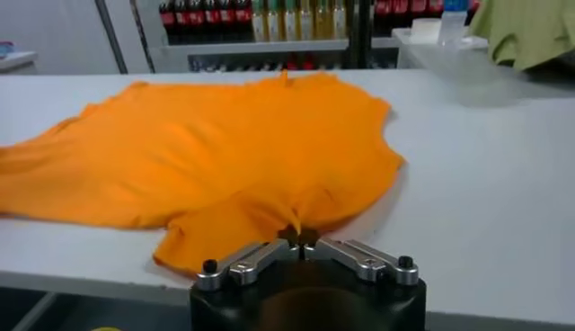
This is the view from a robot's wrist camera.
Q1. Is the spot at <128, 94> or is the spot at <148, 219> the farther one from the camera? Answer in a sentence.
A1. The spot at <128, 94>, it's more distant.

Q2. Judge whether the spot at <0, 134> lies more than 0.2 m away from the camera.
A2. Yes.

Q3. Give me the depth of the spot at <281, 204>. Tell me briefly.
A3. Approximately 0.277 m.

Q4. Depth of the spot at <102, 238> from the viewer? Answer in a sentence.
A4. I'd estimate 0.284 m.

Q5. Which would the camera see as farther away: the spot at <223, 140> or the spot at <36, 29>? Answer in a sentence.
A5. It would be the spot at <36, 29>.

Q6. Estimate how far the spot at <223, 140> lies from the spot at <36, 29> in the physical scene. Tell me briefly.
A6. Close to 2.468 m.

